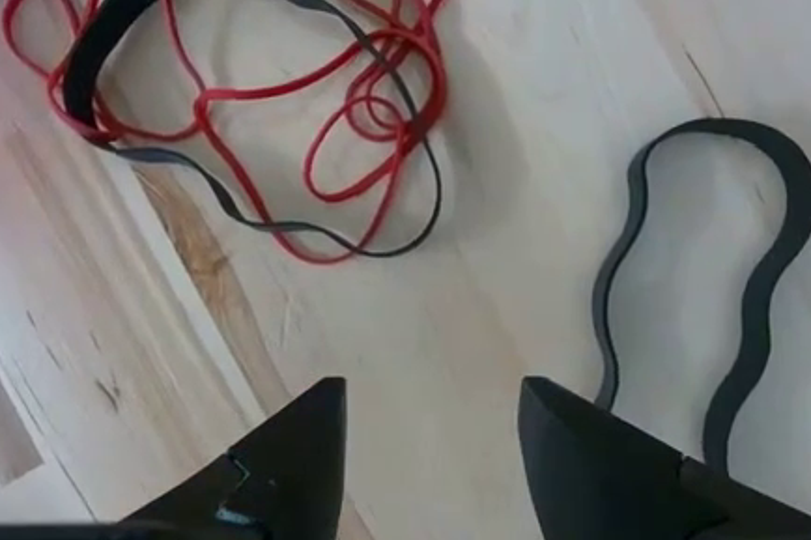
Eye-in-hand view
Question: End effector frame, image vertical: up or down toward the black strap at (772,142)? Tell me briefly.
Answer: In the picture, up.

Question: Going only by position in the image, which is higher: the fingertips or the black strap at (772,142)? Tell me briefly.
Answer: The black strap at (772,142) is higher in the image.

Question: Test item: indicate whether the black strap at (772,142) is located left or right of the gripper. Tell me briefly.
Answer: Right, that's it.

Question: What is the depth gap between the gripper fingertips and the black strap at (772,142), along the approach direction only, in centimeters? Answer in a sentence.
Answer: The black strap at (772,142) is 9.8 centimetres ahead.

